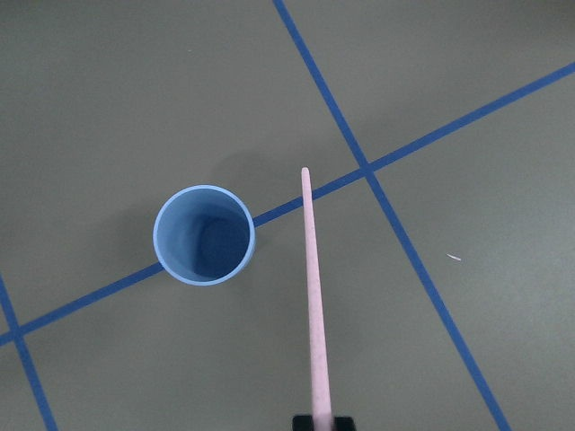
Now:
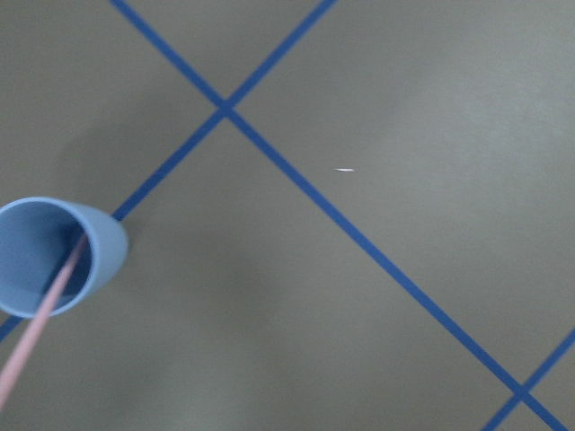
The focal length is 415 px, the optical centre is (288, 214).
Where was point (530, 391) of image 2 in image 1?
out of view
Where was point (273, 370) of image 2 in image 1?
[368, 402]
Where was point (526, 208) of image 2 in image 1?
out of view
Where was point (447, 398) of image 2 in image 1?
out of view
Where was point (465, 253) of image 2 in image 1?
out of view
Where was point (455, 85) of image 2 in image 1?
out of view
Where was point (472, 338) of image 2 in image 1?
out of view
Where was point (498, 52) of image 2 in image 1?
out of view
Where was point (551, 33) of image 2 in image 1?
out of view
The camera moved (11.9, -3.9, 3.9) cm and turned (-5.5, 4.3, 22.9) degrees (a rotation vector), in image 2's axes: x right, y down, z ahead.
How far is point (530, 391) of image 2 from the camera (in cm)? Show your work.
Match in image 1: out of view, so can't triangulate
Depth ≈ 40.0 cm
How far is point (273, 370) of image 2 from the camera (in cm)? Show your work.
Match in image 1: (368, 402)
Lens distortion: small
Corrected for the turn = (368, 402) rotated by (5.5, -4.3, -22.9) degrees = (390, 317)
Disparity in x = 390 - 273 = 117 px
Pixels from centre = 390 - 288 = 102 px
Depth = (focal length · move right - pixels from centre · move ahead) / disparity = (415 · 11.9 - 102 · 3.9) / 117 = (4938.5 - 397.8) / 117 = 4540.7 / 117 = 38.8 cm
